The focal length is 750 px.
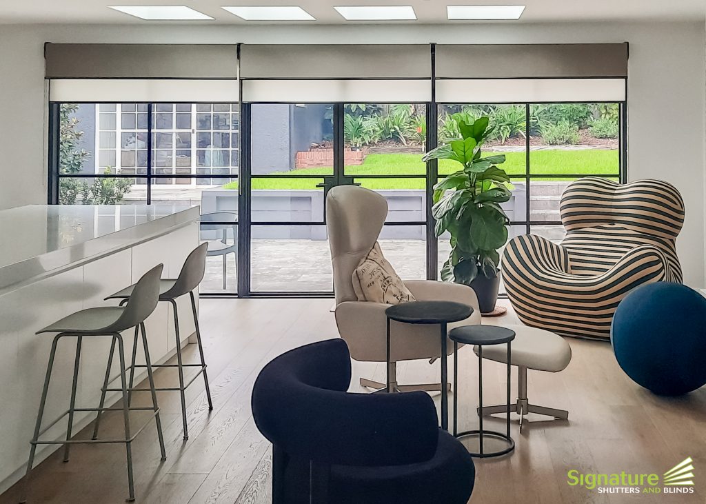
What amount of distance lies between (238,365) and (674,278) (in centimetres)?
329

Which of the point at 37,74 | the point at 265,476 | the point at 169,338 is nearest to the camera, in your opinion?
the point at 265,476

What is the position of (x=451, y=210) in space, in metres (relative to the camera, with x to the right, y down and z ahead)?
(0.82, -0.34, 6.25)

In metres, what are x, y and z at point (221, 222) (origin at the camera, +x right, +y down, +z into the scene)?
(-1.30, -0.29, 7.45)

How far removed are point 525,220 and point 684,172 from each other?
1497mm

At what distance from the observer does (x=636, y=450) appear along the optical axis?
339 cm

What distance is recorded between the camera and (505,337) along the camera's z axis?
342 cm

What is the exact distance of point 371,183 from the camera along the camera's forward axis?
7.39m

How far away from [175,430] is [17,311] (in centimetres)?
111

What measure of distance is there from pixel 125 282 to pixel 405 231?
3837 millimetres

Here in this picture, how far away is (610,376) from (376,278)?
1672 millimetres

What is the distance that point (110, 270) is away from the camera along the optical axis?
382 cm

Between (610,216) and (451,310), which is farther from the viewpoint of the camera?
(610,216)

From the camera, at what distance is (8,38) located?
7152 millimetres

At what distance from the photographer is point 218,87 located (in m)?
7.20

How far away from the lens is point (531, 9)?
20.8ft

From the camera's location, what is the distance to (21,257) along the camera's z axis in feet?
9.12

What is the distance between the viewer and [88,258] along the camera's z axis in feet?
11.4

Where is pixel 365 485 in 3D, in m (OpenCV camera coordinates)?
(0.03, 0.56, 1.81)

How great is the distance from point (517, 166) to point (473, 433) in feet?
13.8

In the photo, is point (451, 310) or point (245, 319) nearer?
point (451, 310)

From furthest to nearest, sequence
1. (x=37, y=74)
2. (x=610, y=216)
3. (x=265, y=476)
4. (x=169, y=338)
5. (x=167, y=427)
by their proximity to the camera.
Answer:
(x=37, y=74) > (x=610, y=216) > (x=169, y=338) > (x=167, y=427) > (x=265, y=476)

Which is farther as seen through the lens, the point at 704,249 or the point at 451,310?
the point at 704,249
